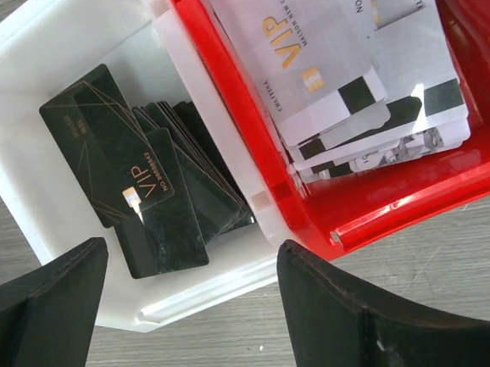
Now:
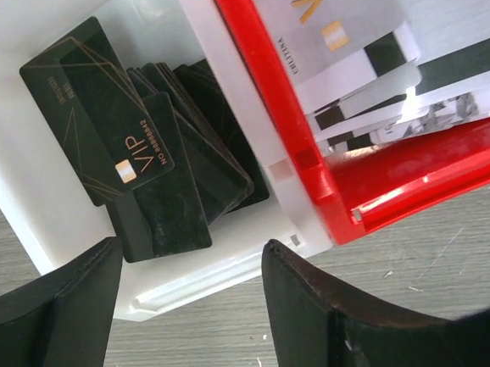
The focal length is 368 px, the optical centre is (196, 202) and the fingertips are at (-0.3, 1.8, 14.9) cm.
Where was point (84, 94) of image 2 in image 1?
[96, 129]
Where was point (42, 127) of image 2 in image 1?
[59, 158]
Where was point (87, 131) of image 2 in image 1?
[98, 162]
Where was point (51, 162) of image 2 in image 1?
[66, 189]
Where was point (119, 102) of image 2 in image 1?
[126, 137]
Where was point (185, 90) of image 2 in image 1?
[184, 125]
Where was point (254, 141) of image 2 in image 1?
[236, 173]
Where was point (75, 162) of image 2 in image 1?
[87, 189]
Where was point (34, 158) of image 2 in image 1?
[51, 187]
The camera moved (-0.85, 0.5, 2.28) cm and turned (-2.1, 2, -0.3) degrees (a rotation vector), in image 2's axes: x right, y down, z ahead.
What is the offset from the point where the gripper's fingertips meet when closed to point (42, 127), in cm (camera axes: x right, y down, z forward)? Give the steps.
Same point in image 1: (59, 158)
Lens distortion: small
Without the rotation = (59, 158) rotated by (2.1, -2, 0.3) degrees = (44, 143)
Parallax in y = 143 - 127 = 16 px
Pixels from centre = 143 - 202 = -59 px
Depth = (focal length * move down - pixels from centre * move ahead) / parallax = (368 * 0.5 - (-59) * 2.28) / 16 = (184 - (-134.52)) / 16 = 318.52 / 16 = 19.9 cm
Right of the camera = (x - centre x) * depth / focal length = (42 - 196) * 19.9 / 368 = -8.3 cm
Down from the camera = (y - centre y) * depth / focal length = (127 - 202) * 19.9 / 368 = -4.1 cm
Offset = (right, down, depth) - fingertips = (-8.3, -4.1, 19.9) - (-0.3, 1.8, 14.9) = (-8.0, -5.9, 5.0) cm
Between the fingers? no
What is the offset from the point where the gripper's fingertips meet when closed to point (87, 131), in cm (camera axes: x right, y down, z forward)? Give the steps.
Same point in image 1: (98, 162)
Lens distortion: small
Without the rotation = (98, 162) rotated by (2.1, -2, 0.3) degrees = (84, 147)
Parallax in y = 147 - 131 = 16 px
Pixels from centre = 147 - 202 = -55 px
Depth = (focal length * move down - pixels from centre * move ahead) / parallax = (368 * 0.5 - (-55) * 2.28) / 16 = (184 - (-125.4)) / 16 = 309.4 / 16 = 19.3 cm
Right of the camera = (x - centre x) * depth / focal length = (87 - 196) * 19.3 / 368 = -5.7 cm
Down from the camera = (y - centre y) * depth / focal length = (131 - 202) * 19.3 / 368 = -3.7 cm
Offset = (right, down, depth) - fingertips = (-5.7, -3.7, 19.3) - (-0.3, 1.8, 14.9) = (-5.4, -5.5, 4.4) cm
Between the fingers? no
